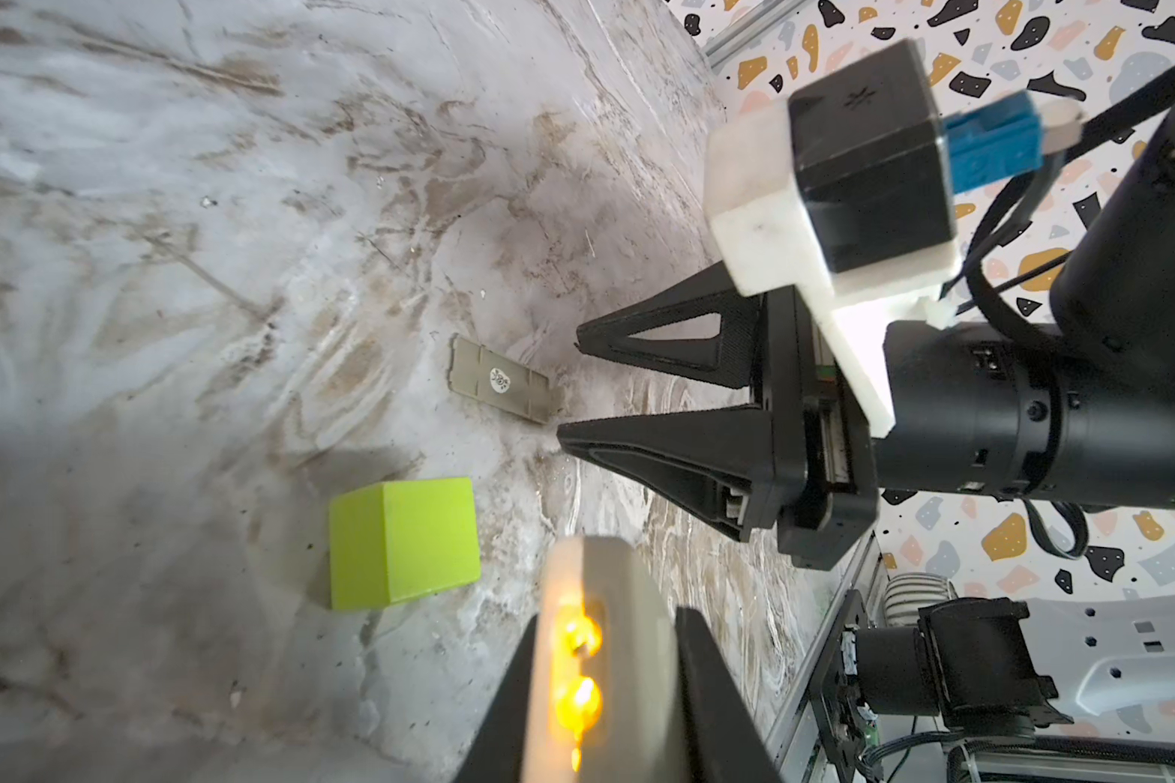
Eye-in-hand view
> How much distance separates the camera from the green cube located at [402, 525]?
13.7cm.
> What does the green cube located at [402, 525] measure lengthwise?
4.1cm end to end.
